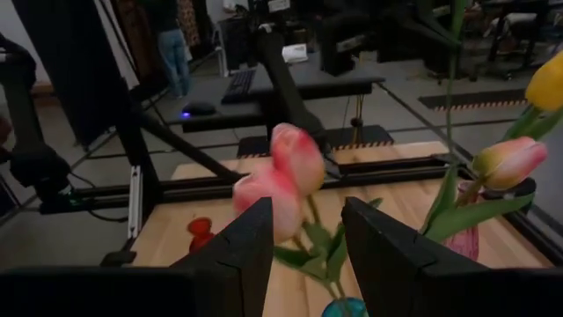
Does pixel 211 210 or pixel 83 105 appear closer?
pixel 211 210

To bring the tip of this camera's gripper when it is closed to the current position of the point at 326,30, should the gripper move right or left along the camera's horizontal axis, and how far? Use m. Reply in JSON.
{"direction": "right", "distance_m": 0.034}

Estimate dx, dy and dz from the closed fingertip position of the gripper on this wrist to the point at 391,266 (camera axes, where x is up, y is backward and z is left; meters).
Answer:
(-0.007, 0.041, -0.015)

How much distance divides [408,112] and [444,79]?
1.36 meters

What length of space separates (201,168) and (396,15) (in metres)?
0.62

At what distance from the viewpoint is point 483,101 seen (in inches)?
124.49

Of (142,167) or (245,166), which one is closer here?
(142,167)

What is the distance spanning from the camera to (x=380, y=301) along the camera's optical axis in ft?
0.25

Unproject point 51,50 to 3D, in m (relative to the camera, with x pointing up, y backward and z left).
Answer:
(1.019, -2.638, 2.182)

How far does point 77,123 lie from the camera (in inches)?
116.78

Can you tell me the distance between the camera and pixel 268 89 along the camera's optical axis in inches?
37.23

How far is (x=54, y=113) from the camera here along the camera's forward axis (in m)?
4.18

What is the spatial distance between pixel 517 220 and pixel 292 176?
0.55 metres

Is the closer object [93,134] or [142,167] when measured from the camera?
[142,167]

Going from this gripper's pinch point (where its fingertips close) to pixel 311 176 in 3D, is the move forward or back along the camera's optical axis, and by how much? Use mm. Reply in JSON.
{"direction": "forward", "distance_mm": 56}

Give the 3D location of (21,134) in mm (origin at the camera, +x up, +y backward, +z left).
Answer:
(53, -595, 555)

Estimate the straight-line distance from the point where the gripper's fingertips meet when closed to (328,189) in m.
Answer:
0.56

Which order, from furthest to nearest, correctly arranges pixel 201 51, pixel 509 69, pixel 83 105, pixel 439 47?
1. pixel 201 51
2. pixel 509 69
3. pixel 83 105
4. pixel 439 47

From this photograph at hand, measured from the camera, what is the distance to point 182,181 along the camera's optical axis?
2.329 ft

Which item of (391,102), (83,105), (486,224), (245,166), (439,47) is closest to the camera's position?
(439,47)

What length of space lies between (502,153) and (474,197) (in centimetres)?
4.0

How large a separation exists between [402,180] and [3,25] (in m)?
4.58

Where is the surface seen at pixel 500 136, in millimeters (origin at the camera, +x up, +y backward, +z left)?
(206, -2476, -1893)

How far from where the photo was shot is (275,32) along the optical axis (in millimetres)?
647

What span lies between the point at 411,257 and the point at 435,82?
450.3 cm

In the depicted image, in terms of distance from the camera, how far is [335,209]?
597 mm

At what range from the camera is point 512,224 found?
1.669ft
